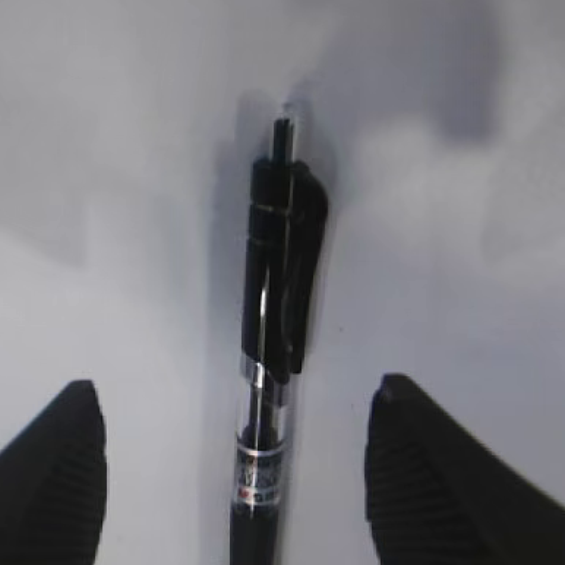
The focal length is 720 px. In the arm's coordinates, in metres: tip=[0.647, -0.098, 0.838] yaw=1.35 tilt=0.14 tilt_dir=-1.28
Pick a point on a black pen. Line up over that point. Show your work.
Black pen: at (270, 365)
Spot straight below the gripper: (247, 293)
Error right in the image ≈ 0.005 m
Error up in the image ≈ -0.016 m
Image right, in the arm's axes = (cos(yaw), sin(yaw)) = (cos(1.35), sin(1.35)) = (0.219, 0.976)
Image up, in the arm's axes = (-sin(yaw), cos(yaw)) = (-0.976, 0.219)
Move = error right × image right + error up × image up = 0.005 × (0.219, 0.976) + (-0.016) × (-0.976, 0.219) = (0.017, 0.001) m
New position = tip + move = (0.647, -0.098) + (0.017, 0.001) = (0.664, -0.097) m
Length of the move = √(0.017² + 0.001²) = 0.017 m
Lined up to begin with (within 0.02 m)? 0.017 < 0.02, so yes
